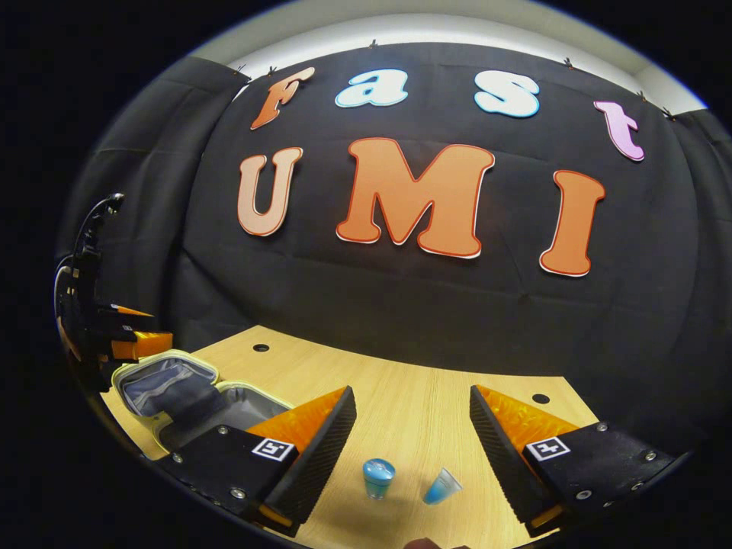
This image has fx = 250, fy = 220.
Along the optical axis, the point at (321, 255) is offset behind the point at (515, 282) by 5.9 inches.
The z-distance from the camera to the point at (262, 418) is 14.9 inches.
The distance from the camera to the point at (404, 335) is 24.6 inches.
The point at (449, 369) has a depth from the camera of 24.0 inches.
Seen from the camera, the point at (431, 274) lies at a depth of 21.9 inches.
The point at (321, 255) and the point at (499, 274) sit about 17.8 inches from each other.
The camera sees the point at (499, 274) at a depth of 19.8 inches.
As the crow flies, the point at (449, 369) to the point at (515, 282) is 13.0 inches.
